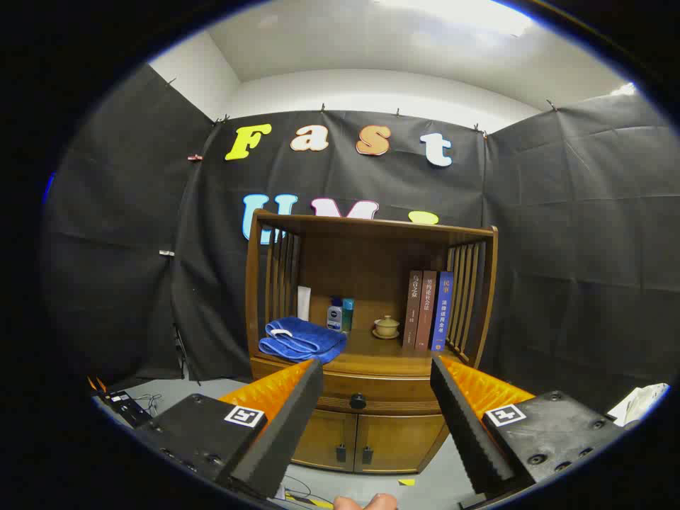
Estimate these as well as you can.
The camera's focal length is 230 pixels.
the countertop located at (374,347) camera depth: 61.5 centimetres
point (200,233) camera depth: 121.0 centimetres
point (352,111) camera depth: 129.8 centimetres
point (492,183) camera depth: 109.1 centimetres
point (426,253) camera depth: 76.9 centimetres
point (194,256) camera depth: 118.7 centimetres
